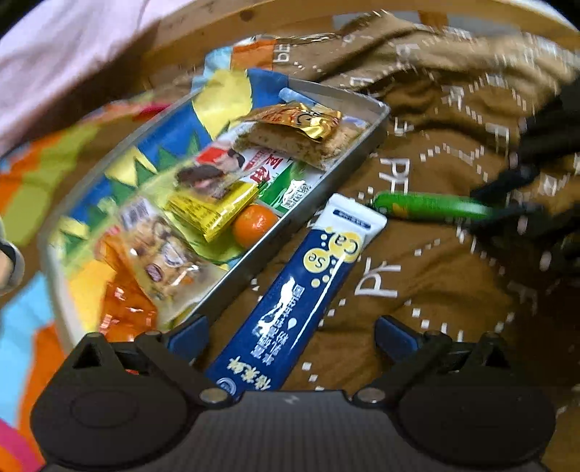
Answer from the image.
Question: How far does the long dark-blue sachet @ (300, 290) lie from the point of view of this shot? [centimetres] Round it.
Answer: 16 cm.

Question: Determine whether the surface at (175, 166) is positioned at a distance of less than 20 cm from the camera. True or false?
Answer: False.

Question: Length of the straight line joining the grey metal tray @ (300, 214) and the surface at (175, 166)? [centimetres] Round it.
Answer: 18 cm.

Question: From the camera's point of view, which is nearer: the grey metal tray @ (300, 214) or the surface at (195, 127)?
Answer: The grey metal tray @ (300, 214).

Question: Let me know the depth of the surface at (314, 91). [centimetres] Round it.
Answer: 27 cm.

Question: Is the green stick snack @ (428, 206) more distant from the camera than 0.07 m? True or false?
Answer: True.

